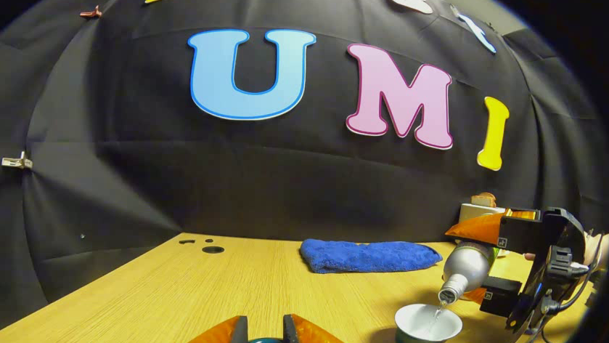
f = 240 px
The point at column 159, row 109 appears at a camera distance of 522 mm.
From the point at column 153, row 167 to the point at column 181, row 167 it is 84 mm.
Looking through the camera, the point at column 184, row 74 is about 524 mm away.
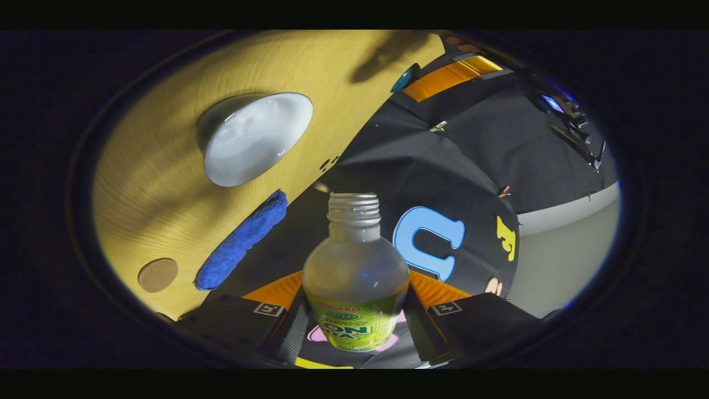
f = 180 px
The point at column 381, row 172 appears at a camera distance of 631 mm.
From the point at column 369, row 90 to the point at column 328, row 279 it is 395 mm.
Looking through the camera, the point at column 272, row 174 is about 256 mm away.
